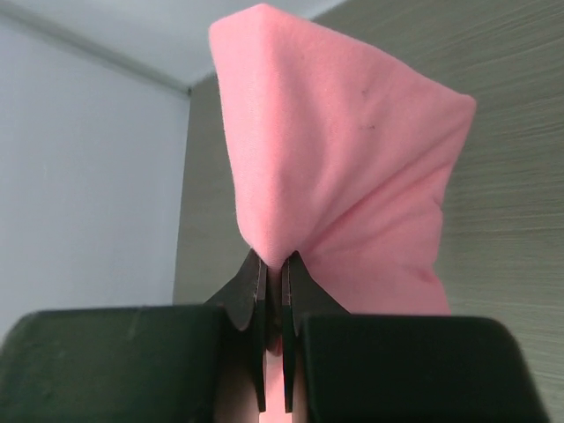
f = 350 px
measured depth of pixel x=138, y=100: 0.875 m.
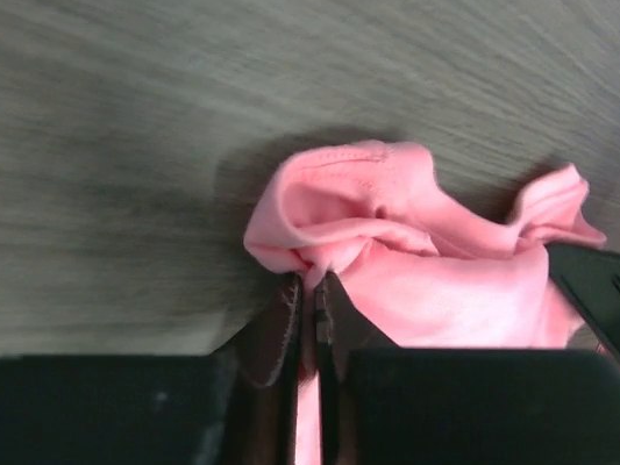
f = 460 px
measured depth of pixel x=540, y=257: 0.200 m.
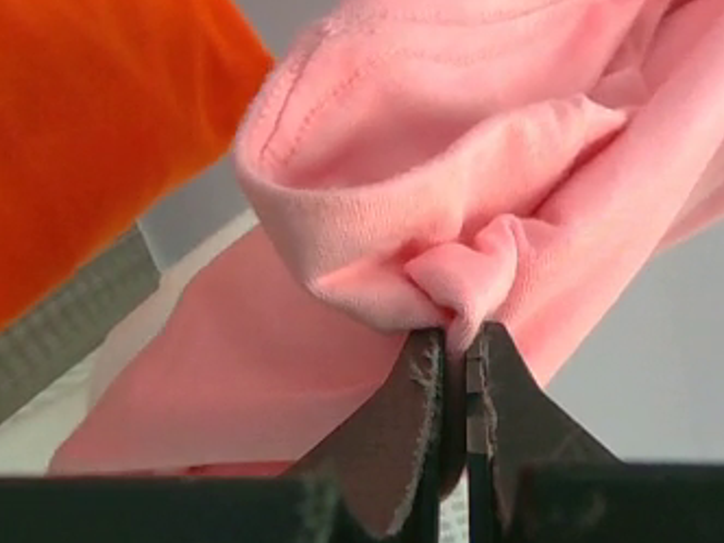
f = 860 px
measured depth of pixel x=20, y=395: 0.364 m.
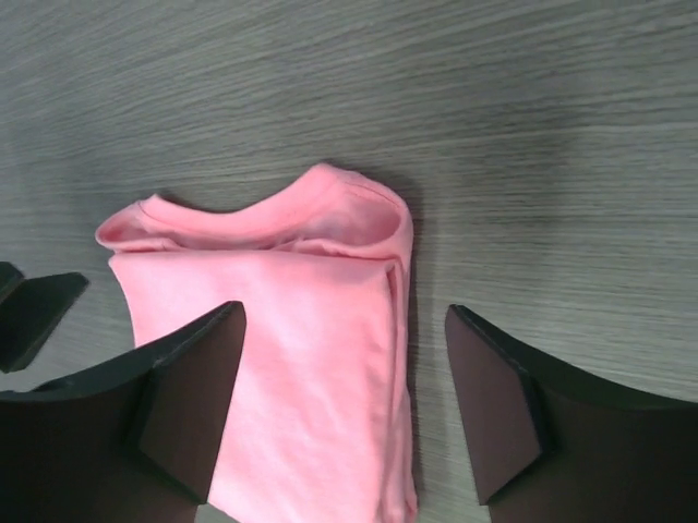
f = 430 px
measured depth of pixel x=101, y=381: 0.076 m.
